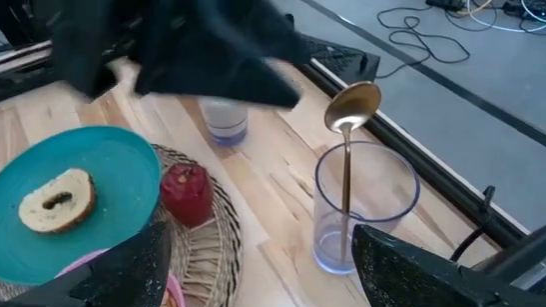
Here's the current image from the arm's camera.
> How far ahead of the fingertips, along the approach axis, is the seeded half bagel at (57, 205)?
29.6 cm
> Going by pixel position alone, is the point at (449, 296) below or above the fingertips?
Below
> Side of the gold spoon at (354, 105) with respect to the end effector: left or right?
Right
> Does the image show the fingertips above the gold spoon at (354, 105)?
No
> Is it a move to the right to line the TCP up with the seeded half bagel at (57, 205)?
No
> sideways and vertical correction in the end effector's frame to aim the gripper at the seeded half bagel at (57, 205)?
Left 24.9 cm, down 12.4 cm
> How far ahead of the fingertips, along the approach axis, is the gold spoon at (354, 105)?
18.2 cm
